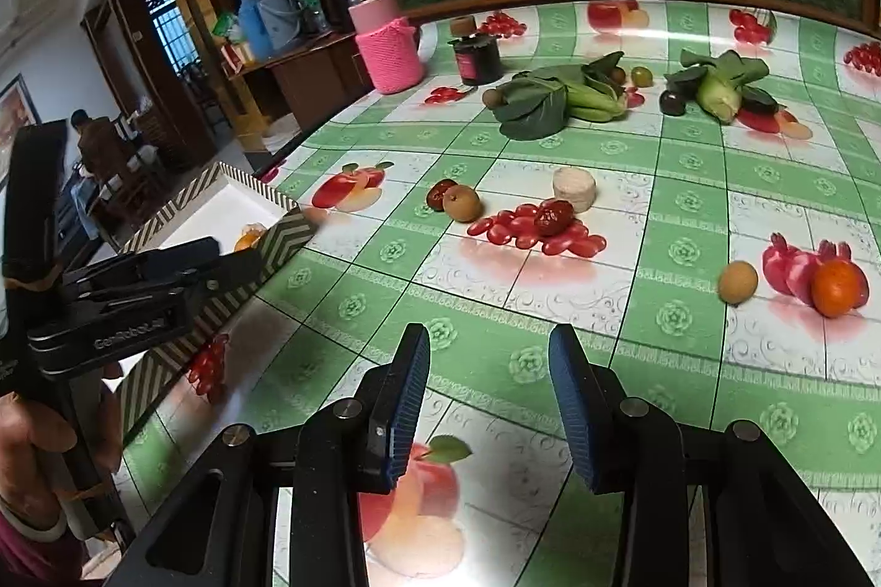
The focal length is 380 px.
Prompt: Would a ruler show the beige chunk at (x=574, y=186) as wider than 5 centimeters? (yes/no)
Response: No.

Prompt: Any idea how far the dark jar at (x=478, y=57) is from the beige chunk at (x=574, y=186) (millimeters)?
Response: 279 millimeters.

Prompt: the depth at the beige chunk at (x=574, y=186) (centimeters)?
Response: 25.3 centimeters.

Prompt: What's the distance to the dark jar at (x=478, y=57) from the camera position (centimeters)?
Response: 44.4 centimeters.

